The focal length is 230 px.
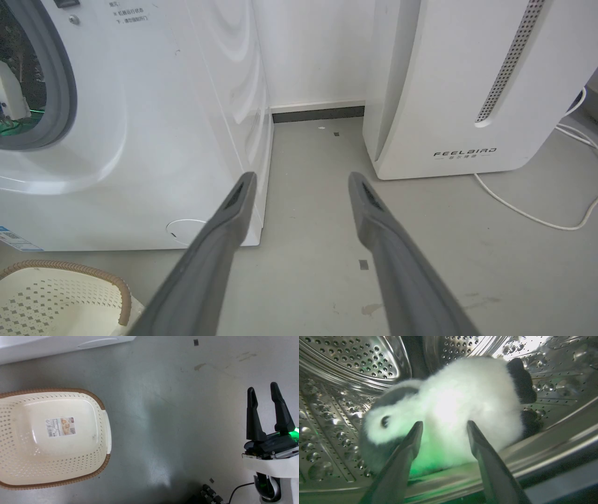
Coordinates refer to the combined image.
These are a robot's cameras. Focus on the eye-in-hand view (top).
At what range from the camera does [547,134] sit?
0.495 m

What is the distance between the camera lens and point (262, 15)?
650 mm

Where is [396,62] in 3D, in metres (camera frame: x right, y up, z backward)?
(0.187, 0.198, -0.436)

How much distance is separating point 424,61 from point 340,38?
1.252 ft

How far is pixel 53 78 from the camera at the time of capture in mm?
253

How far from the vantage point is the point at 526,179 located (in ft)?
1.922

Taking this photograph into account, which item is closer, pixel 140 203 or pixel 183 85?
pixel 183 85

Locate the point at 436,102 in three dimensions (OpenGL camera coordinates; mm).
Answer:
(267, 122, -438)

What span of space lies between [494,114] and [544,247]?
303 millimetres

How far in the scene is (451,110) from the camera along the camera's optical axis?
1.475 ft

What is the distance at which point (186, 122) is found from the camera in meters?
0.276

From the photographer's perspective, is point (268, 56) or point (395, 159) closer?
point (395, 159)

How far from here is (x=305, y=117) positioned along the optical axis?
89.2cm

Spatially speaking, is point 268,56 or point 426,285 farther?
point 268,56

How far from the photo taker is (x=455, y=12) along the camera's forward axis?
0.330 meters

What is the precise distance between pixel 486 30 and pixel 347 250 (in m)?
0.466

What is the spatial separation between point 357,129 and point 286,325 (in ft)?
2.059
